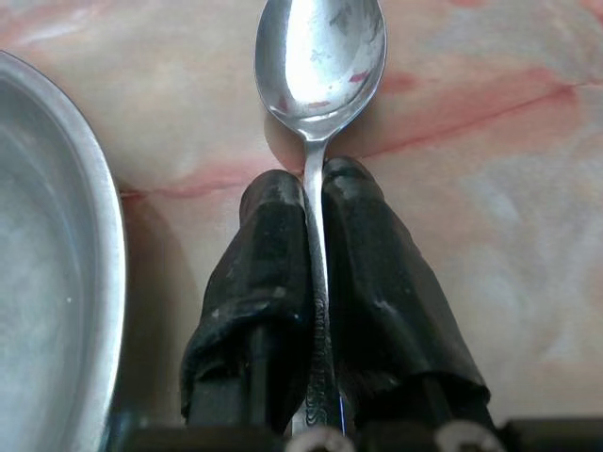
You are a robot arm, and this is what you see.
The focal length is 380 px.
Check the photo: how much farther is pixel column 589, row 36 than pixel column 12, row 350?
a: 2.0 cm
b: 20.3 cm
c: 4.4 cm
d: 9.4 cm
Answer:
c: 4.4 cm
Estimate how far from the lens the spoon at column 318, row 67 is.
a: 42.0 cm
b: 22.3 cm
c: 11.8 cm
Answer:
c: 11.8 cm
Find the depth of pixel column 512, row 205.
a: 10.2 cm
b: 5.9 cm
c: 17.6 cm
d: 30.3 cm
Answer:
a: 10.2 cm
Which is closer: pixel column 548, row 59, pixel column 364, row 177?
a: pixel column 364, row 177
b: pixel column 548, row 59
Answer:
a: pixel column 364, row 177
